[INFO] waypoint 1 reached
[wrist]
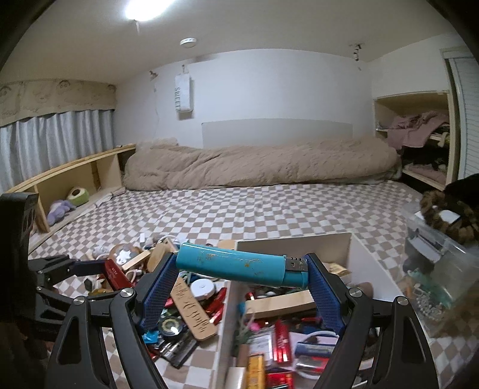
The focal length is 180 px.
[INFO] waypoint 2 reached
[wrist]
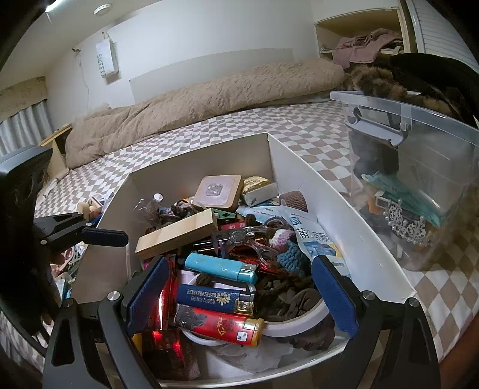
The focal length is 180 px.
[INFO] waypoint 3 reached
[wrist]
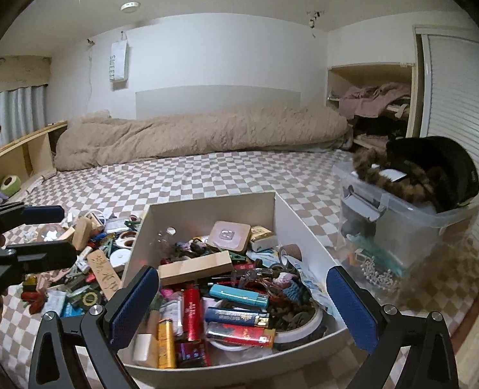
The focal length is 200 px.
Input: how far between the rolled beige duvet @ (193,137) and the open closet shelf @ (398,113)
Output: 107.3 centimetres
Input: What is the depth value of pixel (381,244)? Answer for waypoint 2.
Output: 9.5 centimetres
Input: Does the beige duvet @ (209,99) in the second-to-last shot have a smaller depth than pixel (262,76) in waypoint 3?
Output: yes
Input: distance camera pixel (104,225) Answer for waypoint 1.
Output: 69.0 centimetres
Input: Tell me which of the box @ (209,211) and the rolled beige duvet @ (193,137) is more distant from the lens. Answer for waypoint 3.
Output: the rolled beige duvet
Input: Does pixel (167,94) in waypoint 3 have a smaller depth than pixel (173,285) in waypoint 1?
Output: no
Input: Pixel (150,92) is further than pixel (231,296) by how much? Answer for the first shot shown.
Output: 91.6 centimetres
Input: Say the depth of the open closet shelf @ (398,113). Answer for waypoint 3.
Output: 68.8 centimetres
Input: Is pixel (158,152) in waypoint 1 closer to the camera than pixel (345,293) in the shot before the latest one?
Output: no
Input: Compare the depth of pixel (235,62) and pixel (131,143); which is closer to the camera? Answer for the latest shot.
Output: pixel (131,143)
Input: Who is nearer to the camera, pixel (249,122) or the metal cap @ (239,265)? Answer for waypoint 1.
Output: the metal cap @ (239,265)
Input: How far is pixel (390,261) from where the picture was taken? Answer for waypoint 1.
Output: 37.3 centimetres
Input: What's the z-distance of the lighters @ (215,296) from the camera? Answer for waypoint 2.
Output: 14.1 centimetres
